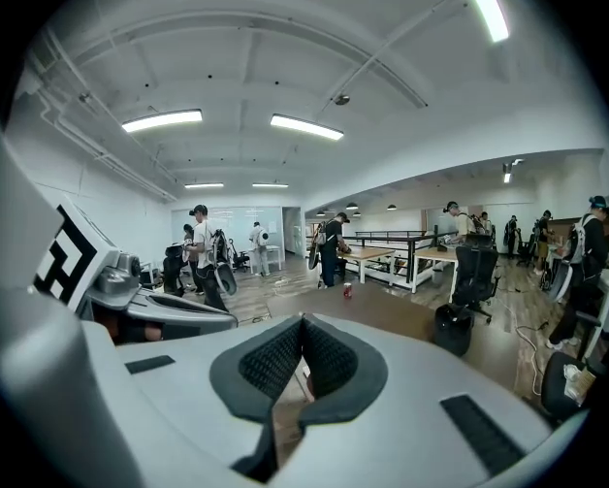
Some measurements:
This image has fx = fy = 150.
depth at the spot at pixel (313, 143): 3.5m.
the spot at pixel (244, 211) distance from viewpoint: 5.2m.
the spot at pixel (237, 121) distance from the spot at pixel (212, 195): 3.1m.
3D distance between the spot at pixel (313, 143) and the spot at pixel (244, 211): 3.4m.
